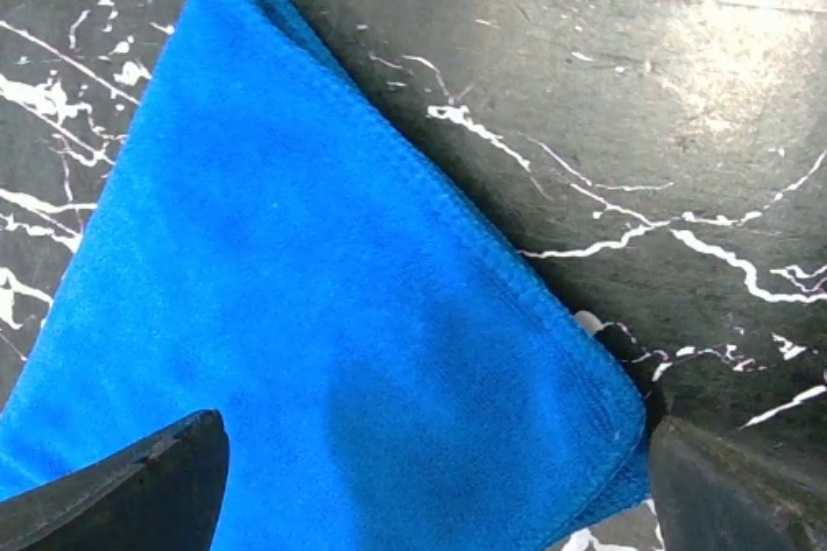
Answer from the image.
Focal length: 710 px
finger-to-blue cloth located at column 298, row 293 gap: 0.05 meters
